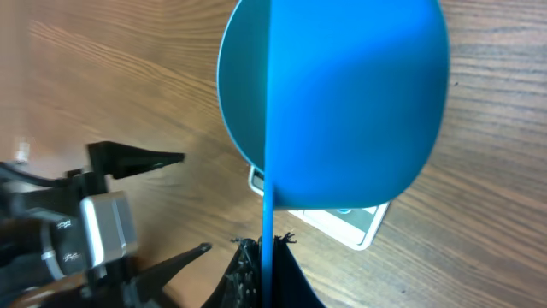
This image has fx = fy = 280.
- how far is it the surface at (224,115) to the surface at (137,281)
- 15.1 cm
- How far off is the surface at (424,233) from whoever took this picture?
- 25.5 cm
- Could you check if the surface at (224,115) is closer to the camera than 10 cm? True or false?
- false
